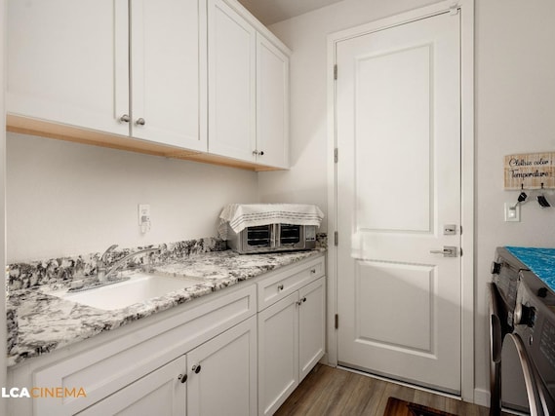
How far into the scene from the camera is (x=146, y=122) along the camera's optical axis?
1.25 metres

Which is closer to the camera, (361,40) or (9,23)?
(9,23)

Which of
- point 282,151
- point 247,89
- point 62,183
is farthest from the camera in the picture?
point 282,151

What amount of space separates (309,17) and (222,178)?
138 cm

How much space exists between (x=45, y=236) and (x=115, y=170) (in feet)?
1.35

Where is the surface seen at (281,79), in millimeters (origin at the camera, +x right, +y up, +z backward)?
(30, 941, -2244)

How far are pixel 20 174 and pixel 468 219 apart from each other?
2.18 meters

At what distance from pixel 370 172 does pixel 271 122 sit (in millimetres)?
761

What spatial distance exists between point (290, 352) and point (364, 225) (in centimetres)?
95

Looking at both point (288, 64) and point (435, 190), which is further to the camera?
point (288, 64)

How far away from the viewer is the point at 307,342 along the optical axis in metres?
1.97

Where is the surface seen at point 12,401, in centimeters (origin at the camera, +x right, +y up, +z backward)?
(-55, -40, -65)

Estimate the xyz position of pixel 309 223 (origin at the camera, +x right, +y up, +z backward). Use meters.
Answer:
(0.21, -0.10, -2.02)

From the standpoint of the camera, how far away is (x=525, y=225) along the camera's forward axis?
1.65 metres

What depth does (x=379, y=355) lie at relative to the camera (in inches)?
81.3

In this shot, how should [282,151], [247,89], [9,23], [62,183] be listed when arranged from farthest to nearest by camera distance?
[282,151], [247,89], [62,183], [9,23]

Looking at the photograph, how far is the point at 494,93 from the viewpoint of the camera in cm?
172

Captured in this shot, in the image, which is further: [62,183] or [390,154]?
[390,154]

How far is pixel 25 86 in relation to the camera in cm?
92

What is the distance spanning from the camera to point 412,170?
1.95m

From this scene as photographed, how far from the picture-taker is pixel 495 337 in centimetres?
86

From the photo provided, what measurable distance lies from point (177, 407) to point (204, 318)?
0.96 ft

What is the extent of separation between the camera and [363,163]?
210cm
